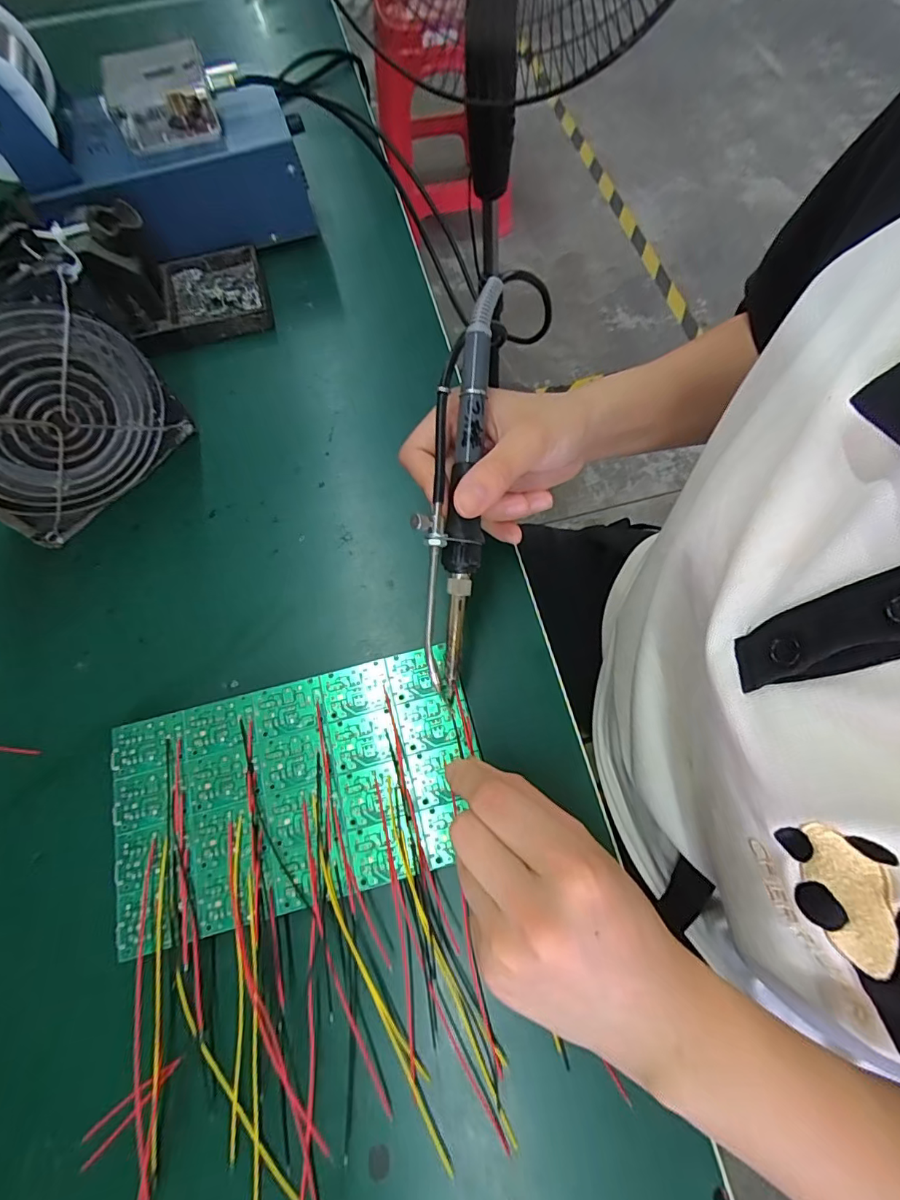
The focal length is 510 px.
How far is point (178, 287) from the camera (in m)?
0.320
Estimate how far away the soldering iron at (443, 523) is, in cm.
24.5
